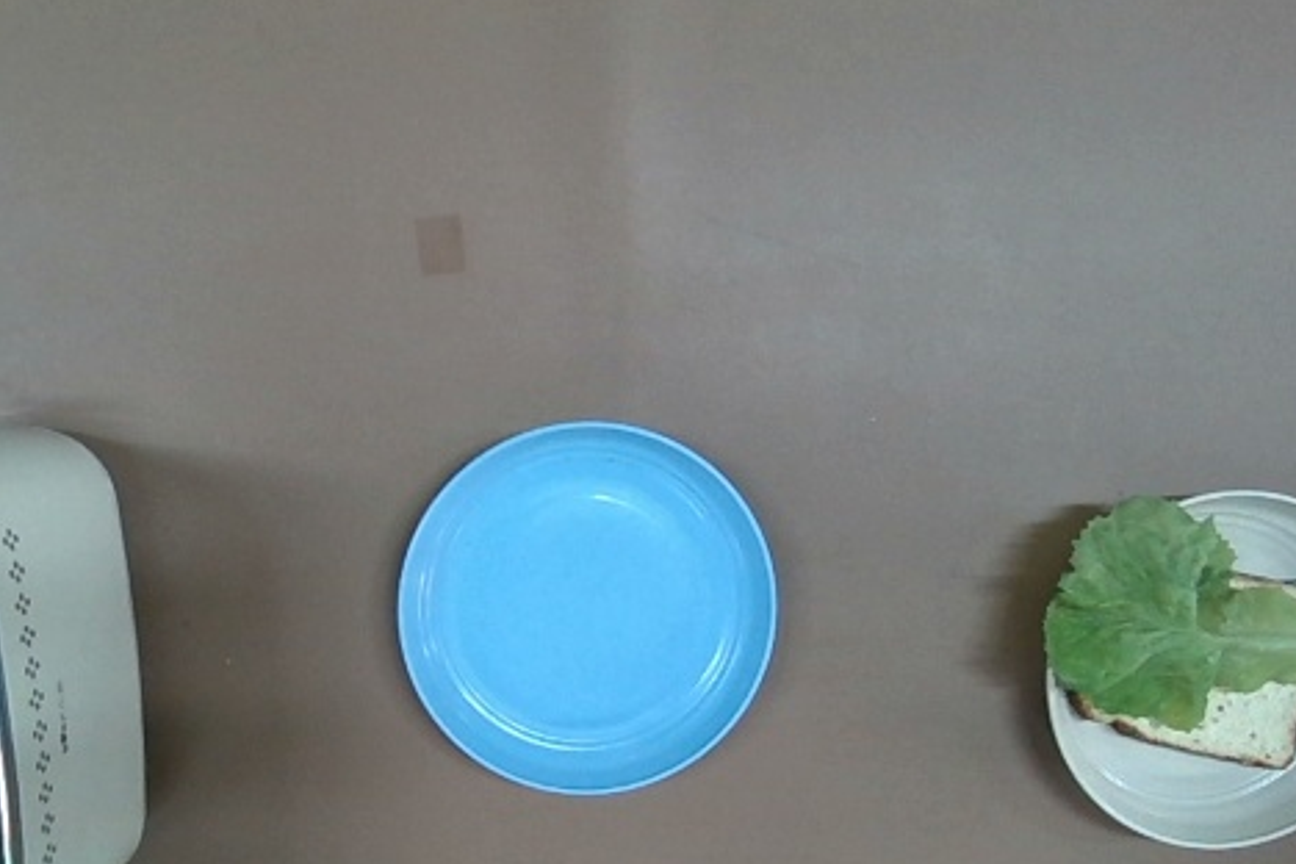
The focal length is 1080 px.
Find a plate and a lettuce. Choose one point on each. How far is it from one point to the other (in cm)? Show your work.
Plate: at (585, 585), depth ≈ 57.8 cm
Lettuce: at (1153, 627), depth ≈ 55.5 cm
Gap in the image plane ≈ 29.5 cm
Depth gap = 57.8 - 55.5 = 2.3 cm
Total distance = sqrt(gap in the image plane^2 + depth gap^2) = sqrt(29.5^2 + 2.3^2) = 29.6 cm
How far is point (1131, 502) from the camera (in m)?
0.551
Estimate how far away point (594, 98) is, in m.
0.555
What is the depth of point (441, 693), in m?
0.571
